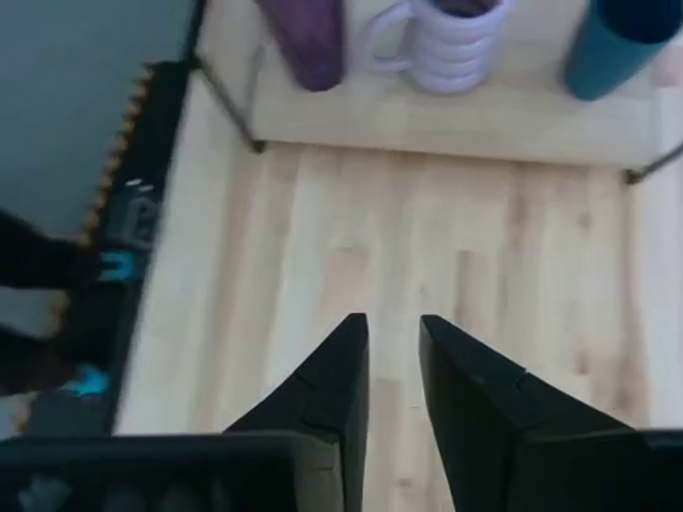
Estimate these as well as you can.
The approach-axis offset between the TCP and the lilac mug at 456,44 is 33.6 cm.
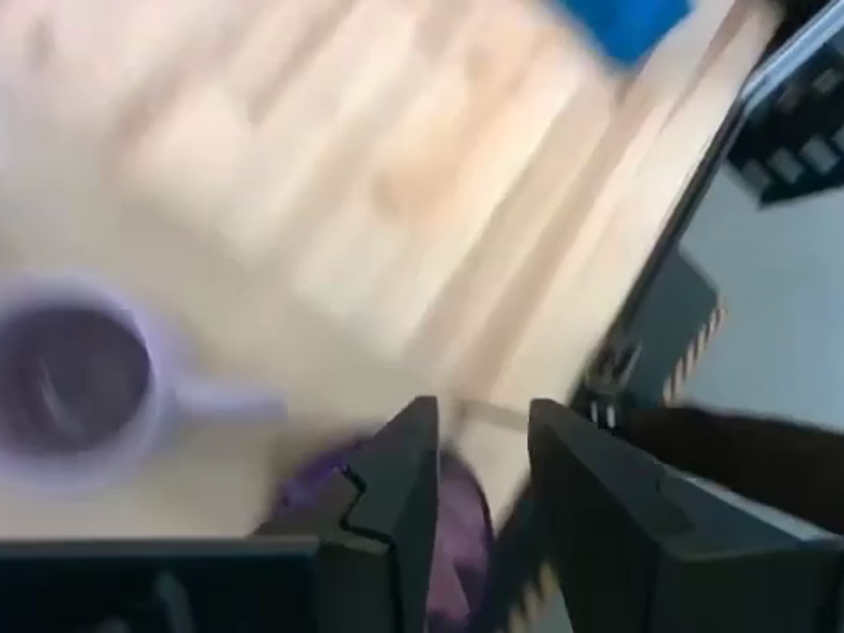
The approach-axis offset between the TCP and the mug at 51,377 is 12.9 cm.
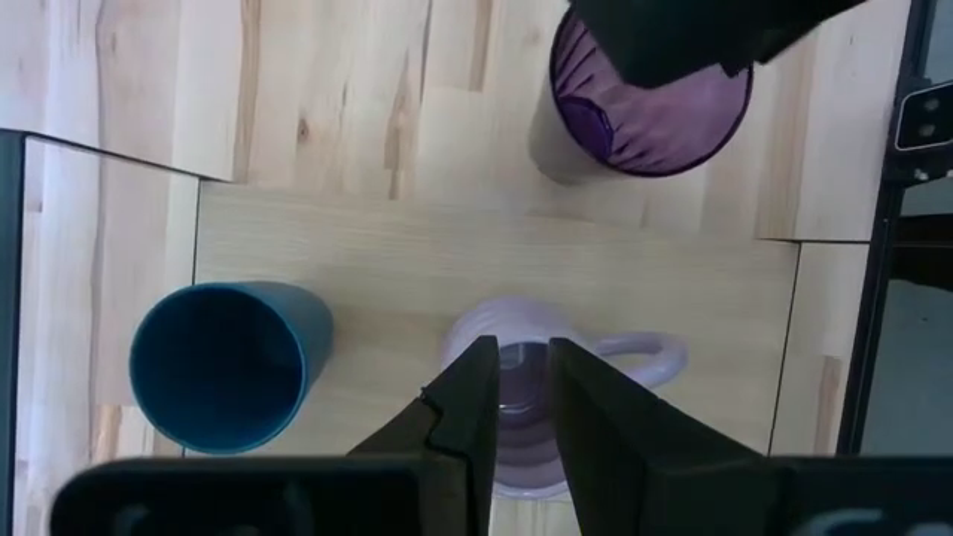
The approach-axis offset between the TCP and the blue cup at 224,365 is 14.5 cm.
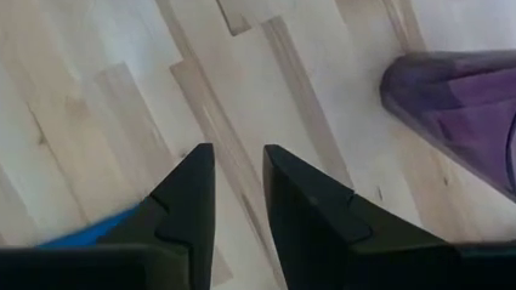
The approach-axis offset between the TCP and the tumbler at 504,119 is 8.8 cm.
